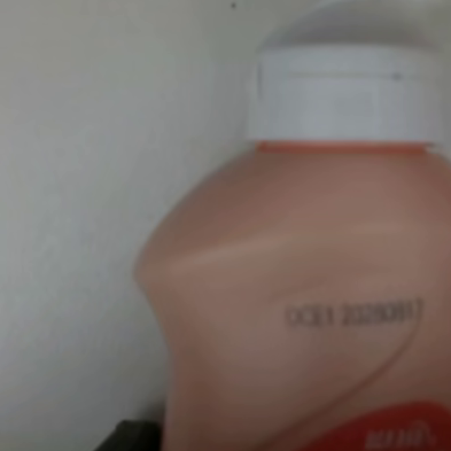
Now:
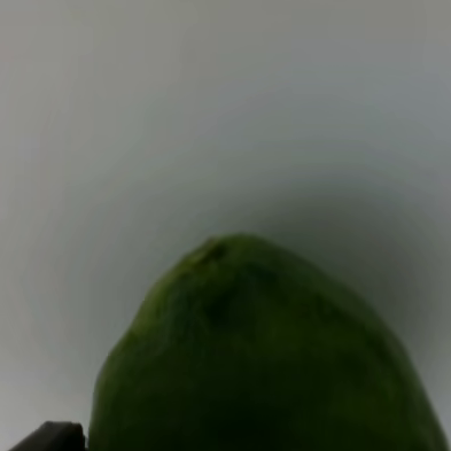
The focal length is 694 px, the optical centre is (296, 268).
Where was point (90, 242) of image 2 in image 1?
out of view
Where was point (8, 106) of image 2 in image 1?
out of view
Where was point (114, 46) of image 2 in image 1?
out of view
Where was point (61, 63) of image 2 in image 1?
out of view
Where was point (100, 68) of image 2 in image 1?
out of view
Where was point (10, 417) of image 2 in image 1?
out of view
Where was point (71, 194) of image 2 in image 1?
out of view
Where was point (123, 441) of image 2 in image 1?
moved
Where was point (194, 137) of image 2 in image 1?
out of view
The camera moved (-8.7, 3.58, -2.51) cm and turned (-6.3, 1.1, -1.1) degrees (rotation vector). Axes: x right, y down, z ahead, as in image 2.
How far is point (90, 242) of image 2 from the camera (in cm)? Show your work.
Match in image 1: out of view, so can't triangulate
Depth by eye ≈ 14.5 cm
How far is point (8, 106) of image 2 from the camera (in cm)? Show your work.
Match in image 1: out of view, so can't triangulate
Depth by eye ≈ 13.7 cm
